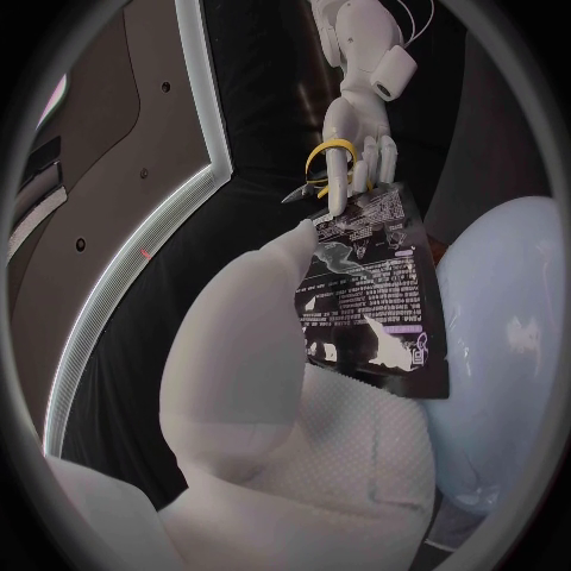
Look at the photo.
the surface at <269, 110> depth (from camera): 34.7 inches
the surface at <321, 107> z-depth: 30.1 inches
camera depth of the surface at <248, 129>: 40.9 inches
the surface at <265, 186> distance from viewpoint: 49.4 inches
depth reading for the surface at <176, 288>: 32.8 inches
